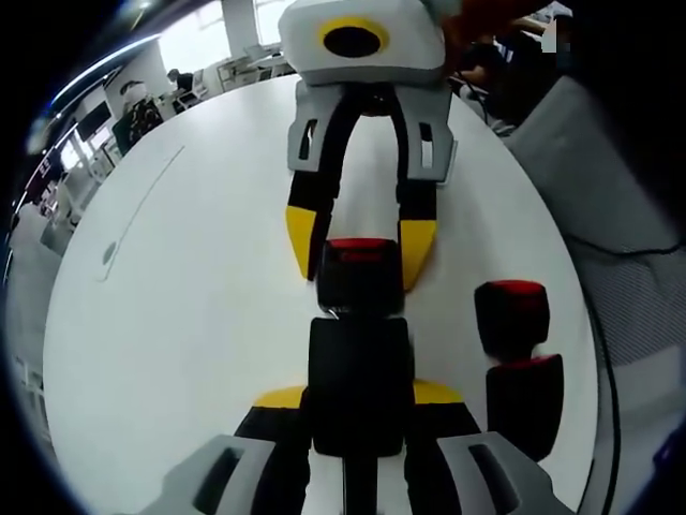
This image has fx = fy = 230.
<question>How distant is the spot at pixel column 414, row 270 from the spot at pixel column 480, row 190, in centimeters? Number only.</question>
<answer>14.2</answer>
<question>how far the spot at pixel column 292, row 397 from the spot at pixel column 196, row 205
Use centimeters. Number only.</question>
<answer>22.3</answer>
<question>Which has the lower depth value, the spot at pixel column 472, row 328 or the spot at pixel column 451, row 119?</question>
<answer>spot at pixel column 472, row 328</answer>
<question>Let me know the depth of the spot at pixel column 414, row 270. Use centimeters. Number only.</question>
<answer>13.4</answer>
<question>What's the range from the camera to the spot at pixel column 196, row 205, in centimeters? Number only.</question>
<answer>19.9</answer>
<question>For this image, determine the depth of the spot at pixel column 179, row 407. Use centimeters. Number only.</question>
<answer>11.0</answer>
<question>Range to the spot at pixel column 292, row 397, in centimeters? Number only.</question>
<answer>8.8</answer>
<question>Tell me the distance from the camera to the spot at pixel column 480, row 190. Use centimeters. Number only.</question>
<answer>19.7</answer>
